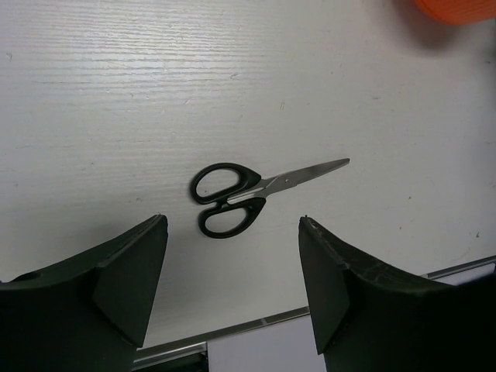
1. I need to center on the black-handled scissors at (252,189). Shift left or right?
right
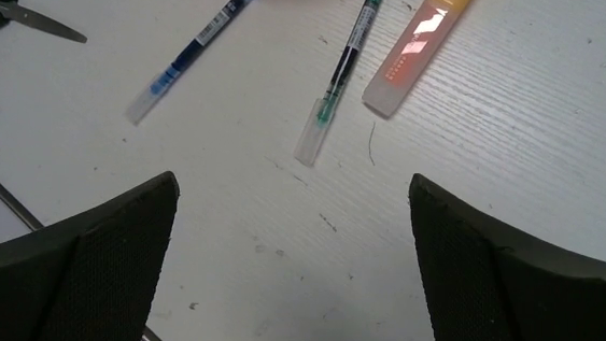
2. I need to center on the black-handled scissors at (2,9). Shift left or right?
left
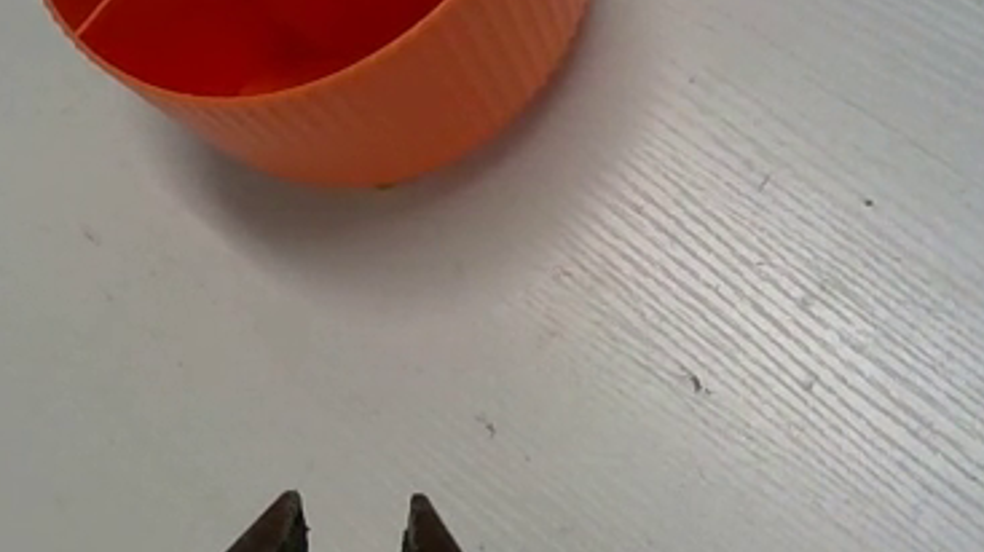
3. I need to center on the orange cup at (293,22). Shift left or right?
left
